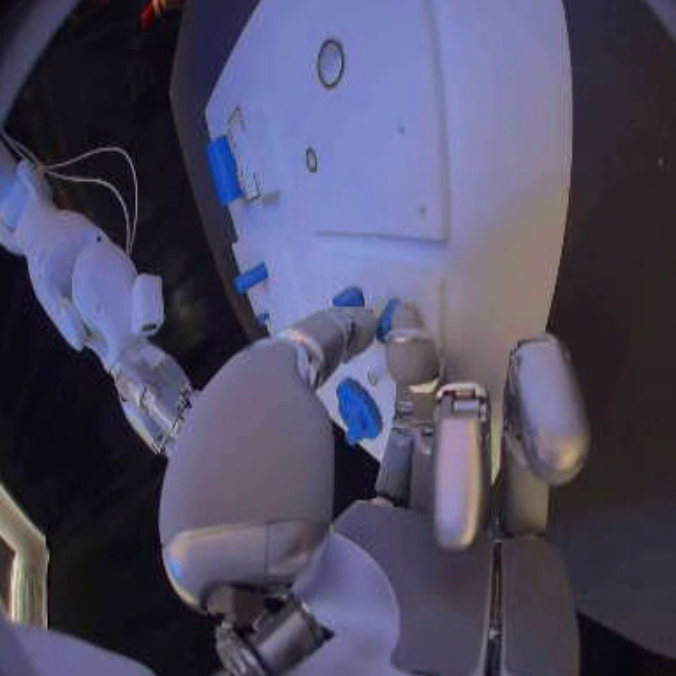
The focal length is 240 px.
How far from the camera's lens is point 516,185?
69 mm

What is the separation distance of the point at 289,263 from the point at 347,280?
83 mm

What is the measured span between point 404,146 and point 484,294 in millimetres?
65

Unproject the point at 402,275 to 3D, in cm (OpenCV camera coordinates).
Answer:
(3.5, -2.8, 12.8)

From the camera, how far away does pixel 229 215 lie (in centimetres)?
32.3

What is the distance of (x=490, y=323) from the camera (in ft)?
0.33

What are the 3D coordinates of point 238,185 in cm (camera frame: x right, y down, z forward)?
(-10.9, -13.2, 23.3)

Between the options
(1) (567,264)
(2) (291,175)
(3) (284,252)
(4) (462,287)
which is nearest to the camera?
(1) (567,264)

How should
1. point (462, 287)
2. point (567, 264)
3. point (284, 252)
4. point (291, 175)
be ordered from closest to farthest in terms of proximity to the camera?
point (567, 264), point (462, 287), point (291, 175), point (284, 252)

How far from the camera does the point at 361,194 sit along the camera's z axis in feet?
0.40

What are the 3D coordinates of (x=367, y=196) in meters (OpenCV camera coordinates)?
(0.014, -0.060, 0.120)

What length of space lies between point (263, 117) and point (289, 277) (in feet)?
0.40

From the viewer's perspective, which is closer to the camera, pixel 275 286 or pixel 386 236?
pixel 386 236

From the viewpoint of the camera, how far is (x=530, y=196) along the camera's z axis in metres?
0.07

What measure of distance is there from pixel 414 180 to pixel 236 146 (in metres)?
0.20

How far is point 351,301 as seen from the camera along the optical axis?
0.15 metres

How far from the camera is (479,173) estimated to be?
0.08 meters

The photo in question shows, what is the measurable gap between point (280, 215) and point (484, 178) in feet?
0.56

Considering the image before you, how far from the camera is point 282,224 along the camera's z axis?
0.684ft

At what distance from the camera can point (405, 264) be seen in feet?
0.41

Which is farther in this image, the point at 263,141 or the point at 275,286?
the point at 275,286

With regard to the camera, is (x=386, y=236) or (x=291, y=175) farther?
(x=291, y=175)

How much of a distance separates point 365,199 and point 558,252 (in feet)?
0.31
